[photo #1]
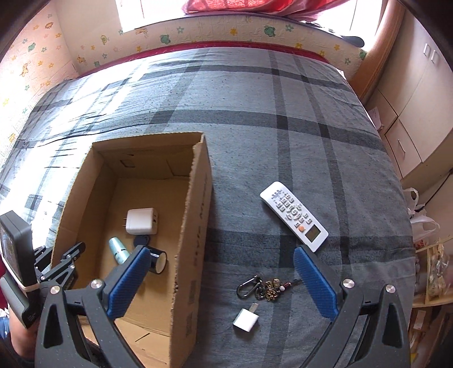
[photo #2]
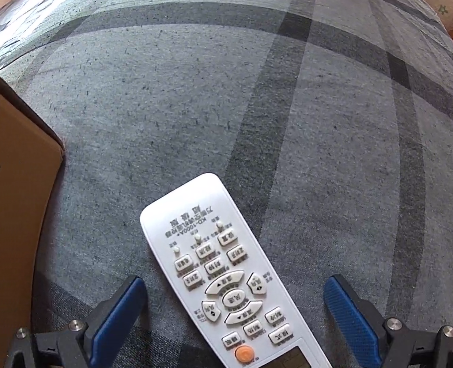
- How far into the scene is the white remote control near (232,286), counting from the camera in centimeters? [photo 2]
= 9.6
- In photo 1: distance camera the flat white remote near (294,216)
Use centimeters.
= 26.7
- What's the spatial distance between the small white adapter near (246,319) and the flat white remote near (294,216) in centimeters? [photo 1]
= 17.6
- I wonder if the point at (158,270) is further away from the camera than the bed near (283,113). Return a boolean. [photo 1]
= False
